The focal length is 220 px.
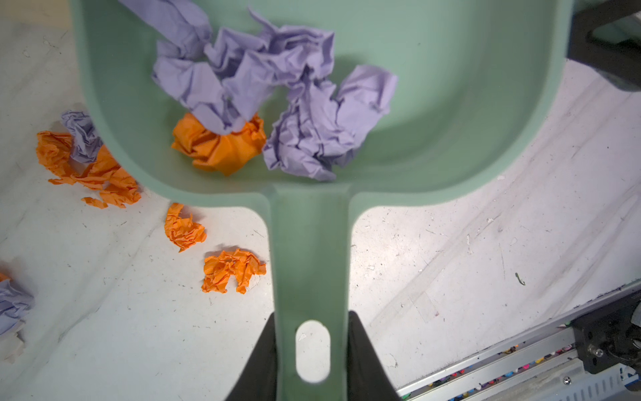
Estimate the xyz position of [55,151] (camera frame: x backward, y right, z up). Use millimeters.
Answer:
(-190, -219, 36)

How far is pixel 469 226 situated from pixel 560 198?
0.119 meters

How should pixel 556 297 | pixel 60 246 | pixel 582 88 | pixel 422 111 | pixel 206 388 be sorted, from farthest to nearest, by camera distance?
pixel 556 297 > pixel 582 88 > pixel 206 388 > pixel 60 246 > pixel 422 111

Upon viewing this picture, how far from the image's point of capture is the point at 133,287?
0.221m

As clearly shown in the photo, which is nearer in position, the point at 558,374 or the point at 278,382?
the point at 278,382

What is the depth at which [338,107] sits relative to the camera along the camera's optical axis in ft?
0.265

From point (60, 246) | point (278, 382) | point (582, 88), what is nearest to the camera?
point (278, 382)

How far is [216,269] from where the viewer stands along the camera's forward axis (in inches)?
8.53

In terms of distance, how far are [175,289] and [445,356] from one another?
0.310 m

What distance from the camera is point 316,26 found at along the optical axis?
0.086 m

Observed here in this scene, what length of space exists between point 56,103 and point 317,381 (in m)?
0.295

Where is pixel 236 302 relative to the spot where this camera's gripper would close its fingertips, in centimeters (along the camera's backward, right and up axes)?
(-14.0, -8.1, -5.1)

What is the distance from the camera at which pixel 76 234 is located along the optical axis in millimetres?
211

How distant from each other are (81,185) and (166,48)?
0.679ft

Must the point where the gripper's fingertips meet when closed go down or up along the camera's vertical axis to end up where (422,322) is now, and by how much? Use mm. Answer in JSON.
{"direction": "down", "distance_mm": 84}

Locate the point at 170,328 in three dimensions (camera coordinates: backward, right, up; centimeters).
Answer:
(-22.8, -14.6, -12.4)

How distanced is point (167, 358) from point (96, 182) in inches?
6.84

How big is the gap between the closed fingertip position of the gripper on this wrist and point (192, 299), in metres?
0.188

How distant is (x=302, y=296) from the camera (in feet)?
0.232

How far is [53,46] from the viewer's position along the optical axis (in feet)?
0.640

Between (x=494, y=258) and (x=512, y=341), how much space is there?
10.6 cm

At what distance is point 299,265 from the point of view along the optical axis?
0.070 m

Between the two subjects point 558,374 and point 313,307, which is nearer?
point 313,307

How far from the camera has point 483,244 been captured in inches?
10.24

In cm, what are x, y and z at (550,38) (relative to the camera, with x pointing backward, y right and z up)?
(-6.0, 6.3, 4.0)

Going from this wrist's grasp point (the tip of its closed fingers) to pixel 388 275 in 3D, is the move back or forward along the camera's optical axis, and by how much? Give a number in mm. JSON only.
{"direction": "forward", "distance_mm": 155}
